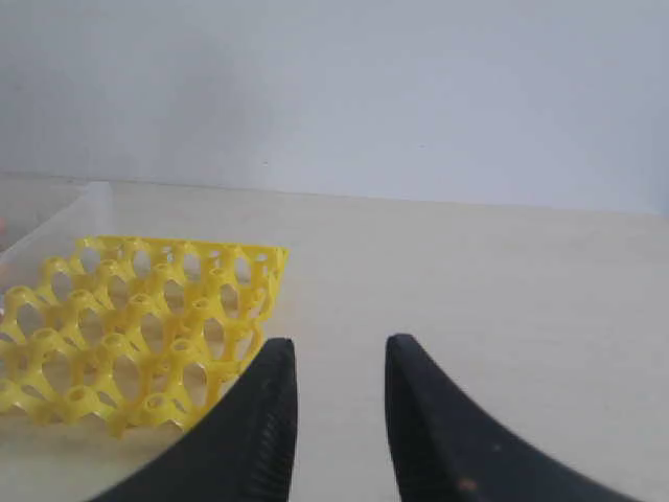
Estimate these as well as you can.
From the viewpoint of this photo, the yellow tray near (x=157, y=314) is 40 cm away.
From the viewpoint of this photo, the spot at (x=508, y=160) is 68 cm away.
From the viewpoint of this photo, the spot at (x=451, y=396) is 9 cm away.
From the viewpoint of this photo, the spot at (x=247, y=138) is 69 cm away.
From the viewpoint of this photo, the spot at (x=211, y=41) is 64 cm away.
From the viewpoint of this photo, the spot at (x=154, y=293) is 42 cm away.
